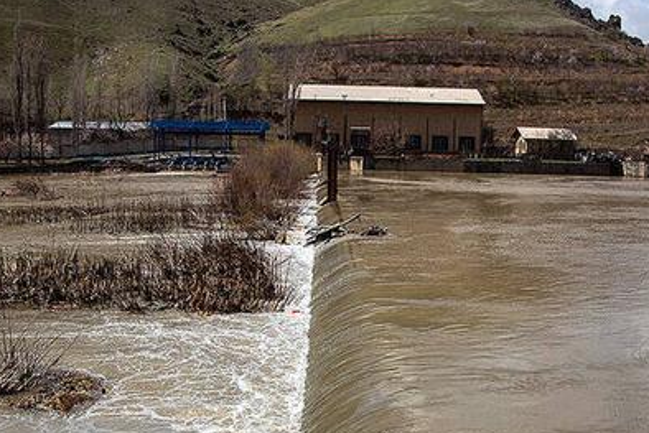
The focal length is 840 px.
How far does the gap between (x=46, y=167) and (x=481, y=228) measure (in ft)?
128

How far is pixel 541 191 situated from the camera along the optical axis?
42.1m

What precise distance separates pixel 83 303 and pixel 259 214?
470 inches

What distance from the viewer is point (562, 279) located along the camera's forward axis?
15746 mm

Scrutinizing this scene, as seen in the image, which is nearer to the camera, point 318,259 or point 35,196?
point 318,259

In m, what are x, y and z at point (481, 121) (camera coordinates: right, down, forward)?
(14.21, -8.60, 75.54)

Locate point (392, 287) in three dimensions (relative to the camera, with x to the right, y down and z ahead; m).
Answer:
(1.20, 1.24, 14.57)

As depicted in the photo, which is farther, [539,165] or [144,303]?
[539,165]

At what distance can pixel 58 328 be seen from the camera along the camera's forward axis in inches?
557

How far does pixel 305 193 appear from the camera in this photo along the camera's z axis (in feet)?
136

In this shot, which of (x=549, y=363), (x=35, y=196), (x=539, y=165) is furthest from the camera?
(x=539, y=165)

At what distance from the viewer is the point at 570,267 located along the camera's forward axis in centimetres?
1718

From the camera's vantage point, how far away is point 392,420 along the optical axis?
806 centimetres

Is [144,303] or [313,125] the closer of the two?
[144,303]

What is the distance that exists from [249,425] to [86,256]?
11211mm

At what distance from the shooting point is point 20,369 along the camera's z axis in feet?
35.5

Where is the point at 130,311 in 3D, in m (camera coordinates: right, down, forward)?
(-3.54, 1.75, 15.37)

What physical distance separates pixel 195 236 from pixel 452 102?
5417 centimetres

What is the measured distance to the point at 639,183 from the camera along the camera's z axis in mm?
52526

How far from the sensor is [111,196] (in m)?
38.7

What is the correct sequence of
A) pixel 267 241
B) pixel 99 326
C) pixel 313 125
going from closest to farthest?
pixel 99 326 < pixel 267 241 < pixel 313 125

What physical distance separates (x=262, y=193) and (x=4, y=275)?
522 inches

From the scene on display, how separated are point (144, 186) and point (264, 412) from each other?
120 ft
